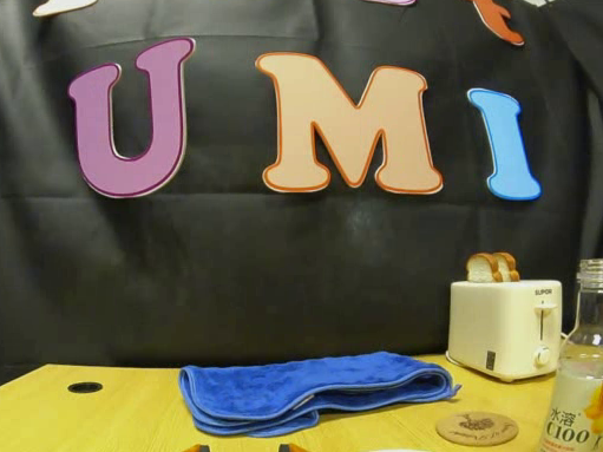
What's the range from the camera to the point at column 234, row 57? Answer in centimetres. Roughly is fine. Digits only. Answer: 69
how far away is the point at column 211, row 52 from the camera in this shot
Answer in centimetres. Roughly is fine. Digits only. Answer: 69
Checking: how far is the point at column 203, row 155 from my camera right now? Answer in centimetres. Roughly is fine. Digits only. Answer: 65
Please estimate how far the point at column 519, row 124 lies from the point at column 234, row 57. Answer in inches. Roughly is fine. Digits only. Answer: 26
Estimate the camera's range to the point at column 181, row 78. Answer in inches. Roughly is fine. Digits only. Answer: 25
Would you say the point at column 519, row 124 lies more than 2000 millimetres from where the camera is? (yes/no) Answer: no
